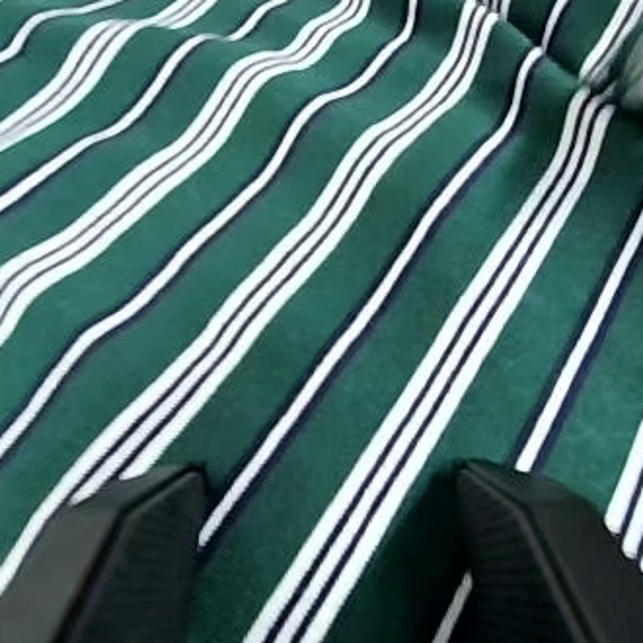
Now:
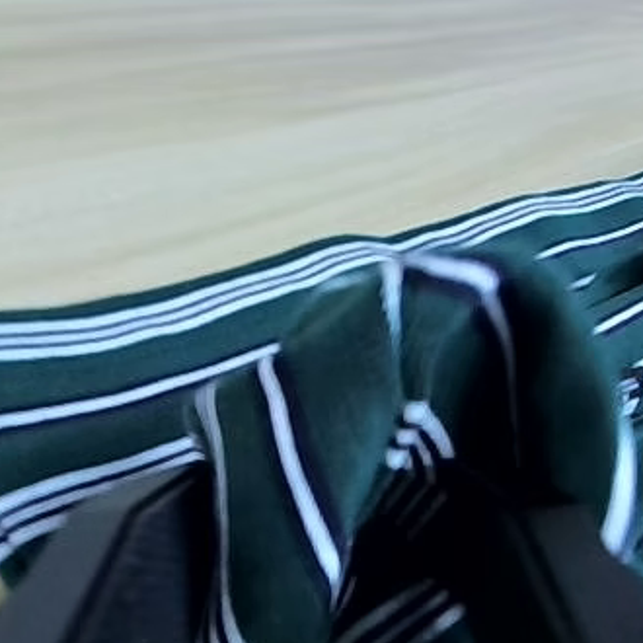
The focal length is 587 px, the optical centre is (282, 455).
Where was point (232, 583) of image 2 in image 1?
moved
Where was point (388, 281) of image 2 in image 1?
moved
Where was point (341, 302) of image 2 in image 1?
moved
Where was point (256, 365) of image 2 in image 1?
moved
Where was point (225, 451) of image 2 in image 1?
moved
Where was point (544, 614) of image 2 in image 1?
on the gripper
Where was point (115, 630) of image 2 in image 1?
on the gripper
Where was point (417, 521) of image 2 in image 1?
moved
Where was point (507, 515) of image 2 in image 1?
on the gripper
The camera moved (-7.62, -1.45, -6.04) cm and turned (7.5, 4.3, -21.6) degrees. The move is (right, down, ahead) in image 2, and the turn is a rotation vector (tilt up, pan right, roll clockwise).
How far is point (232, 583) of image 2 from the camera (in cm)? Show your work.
In image 1: it moved, so can't triangulate
Estimated depth ≈ 8.5 cm
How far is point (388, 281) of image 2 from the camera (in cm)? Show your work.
In image 1: it moved, so can't triangulate
Estimated depth ≈ 8.1 cm
